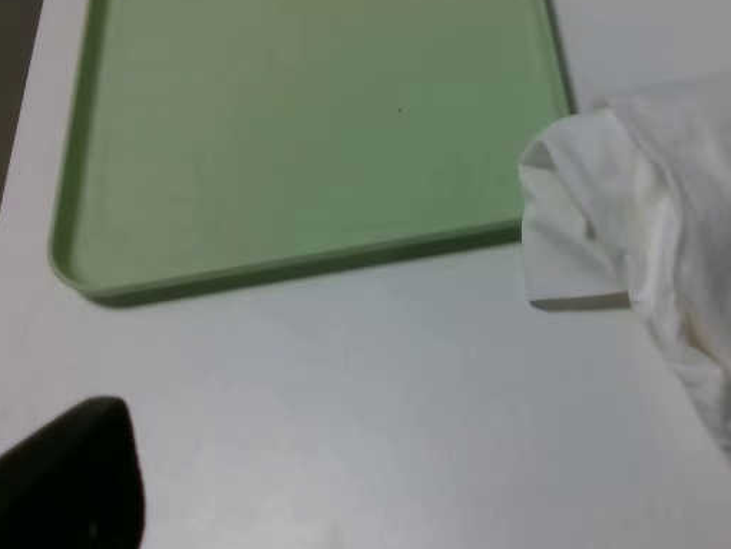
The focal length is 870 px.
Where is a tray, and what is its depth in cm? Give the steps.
Position in the image: (314, 76)
Opposite edges: (75, 96), (571, 96)
Apparent size = 571 − 75 = 496 px
True size ≈ 22.7 cm
Depth = focal length × true size / apparent size = 870 × 22.7 / 496 = 39.8 cm
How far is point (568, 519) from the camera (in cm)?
28.6
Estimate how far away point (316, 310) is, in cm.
35.0
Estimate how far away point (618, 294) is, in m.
0.335
